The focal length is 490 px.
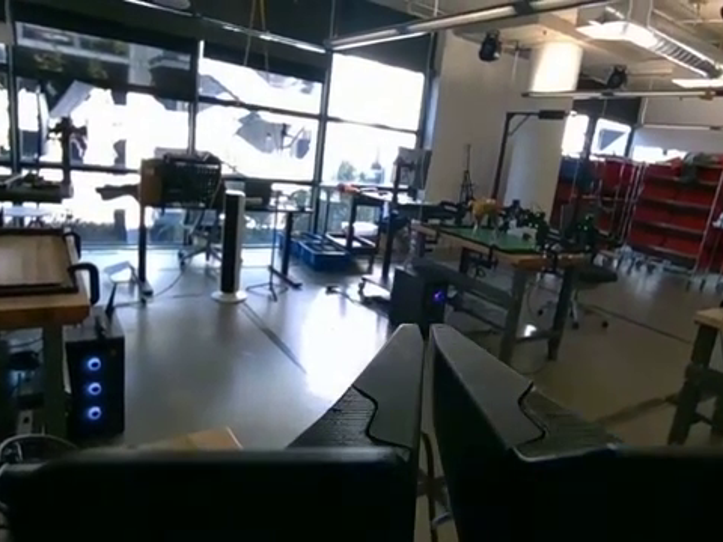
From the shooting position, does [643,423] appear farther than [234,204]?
No

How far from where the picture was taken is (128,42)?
4.547 meters

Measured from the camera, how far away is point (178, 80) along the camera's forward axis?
4.736m

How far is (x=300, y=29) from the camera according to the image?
5.033 m

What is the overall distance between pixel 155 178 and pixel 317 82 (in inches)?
86.34

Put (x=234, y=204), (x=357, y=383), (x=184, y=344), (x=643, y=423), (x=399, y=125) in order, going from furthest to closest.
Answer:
(x=399, y=125) > (x=234, y=204) > (x=184, y=344) > (x=643, y=423) > (x=357, y=383)

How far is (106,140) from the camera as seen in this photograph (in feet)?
14.678

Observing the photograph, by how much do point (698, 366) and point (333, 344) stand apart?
2.213 metres

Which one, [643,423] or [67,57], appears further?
[67,57]

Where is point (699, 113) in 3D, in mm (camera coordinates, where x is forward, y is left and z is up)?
(5453, -3955, 1838)

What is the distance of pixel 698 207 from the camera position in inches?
218.81

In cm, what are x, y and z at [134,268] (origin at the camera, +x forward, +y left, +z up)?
(439.6, 198.2, 2.0)

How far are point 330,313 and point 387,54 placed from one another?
309.3 cm

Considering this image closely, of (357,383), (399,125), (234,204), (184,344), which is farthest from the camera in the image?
(399,125)

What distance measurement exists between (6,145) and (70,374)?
2.926 metres

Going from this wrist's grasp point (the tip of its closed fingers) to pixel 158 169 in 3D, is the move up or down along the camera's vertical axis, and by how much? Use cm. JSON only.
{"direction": "up", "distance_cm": 80.5}

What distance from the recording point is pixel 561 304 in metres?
3.632

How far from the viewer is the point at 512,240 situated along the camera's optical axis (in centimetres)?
354.0

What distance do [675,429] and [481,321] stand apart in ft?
5.112

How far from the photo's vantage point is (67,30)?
171.27 inches

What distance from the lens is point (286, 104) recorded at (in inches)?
202.65

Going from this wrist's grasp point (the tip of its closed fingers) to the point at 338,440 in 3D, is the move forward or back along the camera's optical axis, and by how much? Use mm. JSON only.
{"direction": "back", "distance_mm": 48}

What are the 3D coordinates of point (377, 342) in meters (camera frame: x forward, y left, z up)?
(3.602, -0.122, -0.523)

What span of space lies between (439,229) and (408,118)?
2.265 meters

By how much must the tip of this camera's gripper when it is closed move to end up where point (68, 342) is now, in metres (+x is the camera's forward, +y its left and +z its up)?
(2.002, 1.242, -0.283)

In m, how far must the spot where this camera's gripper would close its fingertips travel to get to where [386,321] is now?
3.926

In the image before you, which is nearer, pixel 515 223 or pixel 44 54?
pixel 515 223
